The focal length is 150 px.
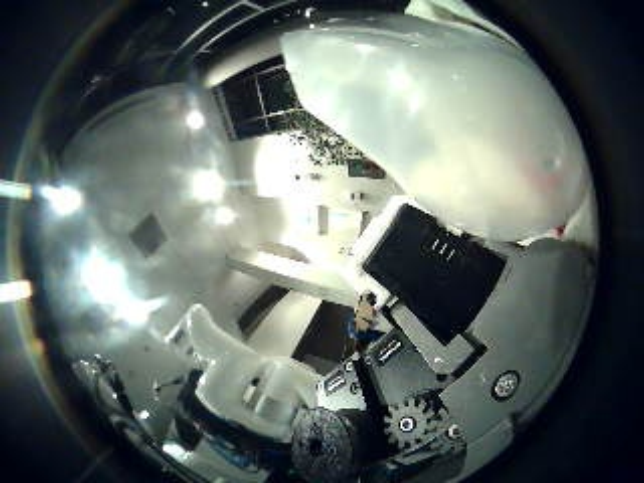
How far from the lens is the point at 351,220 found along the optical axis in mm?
3179

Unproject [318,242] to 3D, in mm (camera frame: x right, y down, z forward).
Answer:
(-76, 122, 3679)

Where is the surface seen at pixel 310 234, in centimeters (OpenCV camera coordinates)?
(-26.9, -7.2, 366.0)

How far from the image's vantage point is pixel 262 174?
124.02 inches

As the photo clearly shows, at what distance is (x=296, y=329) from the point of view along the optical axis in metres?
3.317

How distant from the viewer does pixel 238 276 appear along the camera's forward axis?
3.734m

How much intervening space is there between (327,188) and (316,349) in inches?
143.39

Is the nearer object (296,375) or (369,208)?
(296,375)

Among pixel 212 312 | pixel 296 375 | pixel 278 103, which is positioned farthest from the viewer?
pixel 212 312

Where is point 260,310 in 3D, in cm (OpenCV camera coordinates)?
(-172.7, 206.6, 385.9)

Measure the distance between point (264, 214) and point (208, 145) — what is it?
7.029 ft

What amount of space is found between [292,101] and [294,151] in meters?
0.998

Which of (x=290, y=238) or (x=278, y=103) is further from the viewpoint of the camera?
(x=290, y=238)

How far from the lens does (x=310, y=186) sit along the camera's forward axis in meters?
2.960

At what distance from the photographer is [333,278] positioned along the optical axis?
282.6 centimetres

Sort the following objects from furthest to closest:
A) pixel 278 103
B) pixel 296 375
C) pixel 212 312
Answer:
pixel 212 312, pixel 278 103, pixel 296 375

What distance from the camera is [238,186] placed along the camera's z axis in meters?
3.364

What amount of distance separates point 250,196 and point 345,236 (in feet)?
8.583

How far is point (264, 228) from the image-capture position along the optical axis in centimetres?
408.3

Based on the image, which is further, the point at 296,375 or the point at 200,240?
the point at 200,240

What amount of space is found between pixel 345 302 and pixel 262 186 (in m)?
3.068

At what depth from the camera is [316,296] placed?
2880 mm

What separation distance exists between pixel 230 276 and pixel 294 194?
2639mm
